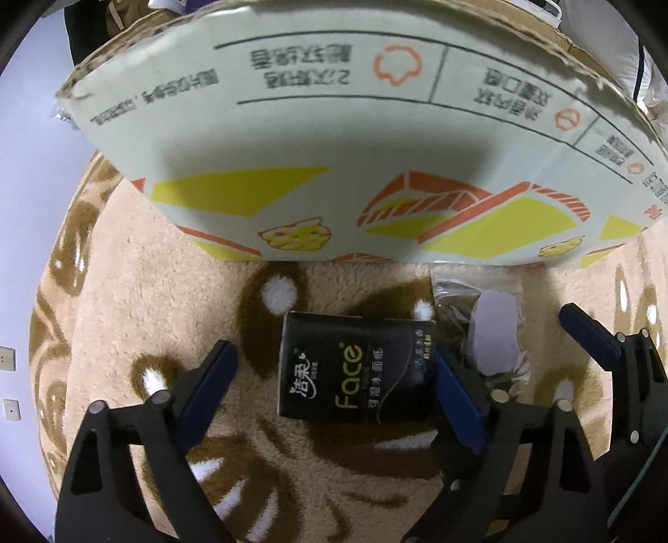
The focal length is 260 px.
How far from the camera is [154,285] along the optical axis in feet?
0.41

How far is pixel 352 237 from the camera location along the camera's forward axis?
0.307ft

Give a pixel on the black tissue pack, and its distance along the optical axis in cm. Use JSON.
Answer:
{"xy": [355, 370], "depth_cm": 9.3}

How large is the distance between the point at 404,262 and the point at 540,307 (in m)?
0.09

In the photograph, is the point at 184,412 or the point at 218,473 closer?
the point at 184,412

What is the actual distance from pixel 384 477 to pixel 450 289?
4.05 inches

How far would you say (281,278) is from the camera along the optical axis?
0.12 m

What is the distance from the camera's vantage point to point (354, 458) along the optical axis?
102 mm

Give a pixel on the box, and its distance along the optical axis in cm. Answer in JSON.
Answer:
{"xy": [334, 138], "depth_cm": 4.7}

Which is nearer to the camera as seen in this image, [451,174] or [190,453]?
[451,174]

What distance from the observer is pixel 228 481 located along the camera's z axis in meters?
0.10

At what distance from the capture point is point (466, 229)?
3.22 inches

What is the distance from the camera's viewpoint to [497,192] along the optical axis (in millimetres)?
58

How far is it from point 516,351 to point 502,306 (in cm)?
2.4

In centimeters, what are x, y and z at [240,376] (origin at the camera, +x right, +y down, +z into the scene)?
(-4.3, 4.9, 11.0)

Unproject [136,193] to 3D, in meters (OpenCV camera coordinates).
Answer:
(-0.147, -0.060, 0.147)

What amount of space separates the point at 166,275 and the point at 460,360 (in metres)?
0.16

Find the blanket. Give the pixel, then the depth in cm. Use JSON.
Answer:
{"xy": [138, 293], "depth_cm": 12.4}

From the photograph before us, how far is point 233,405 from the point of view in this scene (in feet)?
0.35

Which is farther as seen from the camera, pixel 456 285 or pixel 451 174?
pixel 456 285
